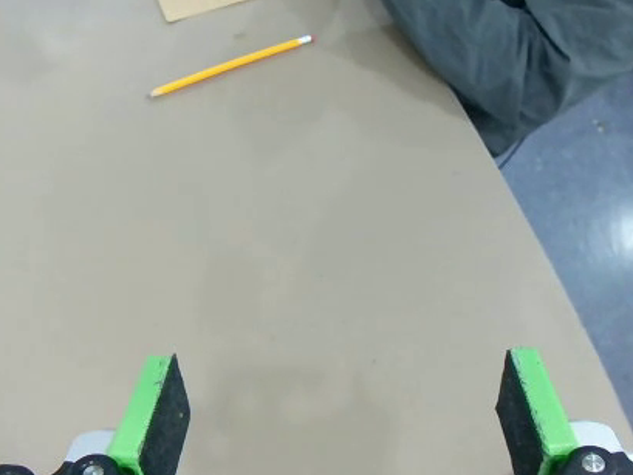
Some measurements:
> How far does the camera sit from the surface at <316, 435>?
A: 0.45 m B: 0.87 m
A
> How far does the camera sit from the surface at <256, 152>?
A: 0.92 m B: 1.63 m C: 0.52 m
C
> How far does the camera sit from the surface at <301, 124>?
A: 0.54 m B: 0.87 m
A
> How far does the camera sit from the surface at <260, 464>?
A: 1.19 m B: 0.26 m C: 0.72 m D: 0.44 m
D
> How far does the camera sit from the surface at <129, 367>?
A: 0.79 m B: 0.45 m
B
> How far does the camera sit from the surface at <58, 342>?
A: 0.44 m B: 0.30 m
A
